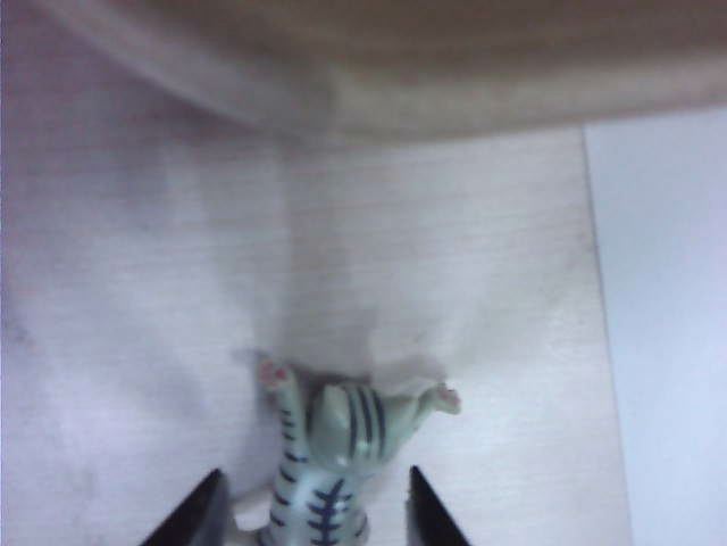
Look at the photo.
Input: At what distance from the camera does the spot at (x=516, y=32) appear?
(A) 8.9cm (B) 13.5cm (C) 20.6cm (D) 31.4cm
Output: (A) 8.9cm
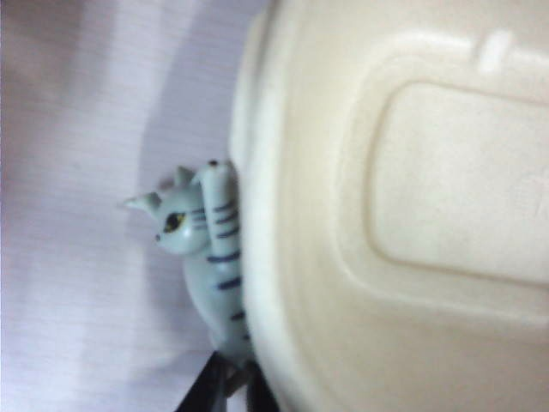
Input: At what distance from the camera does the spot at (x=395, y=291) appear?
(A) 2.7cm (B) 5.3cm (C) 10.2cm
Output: (C) 10.2cm
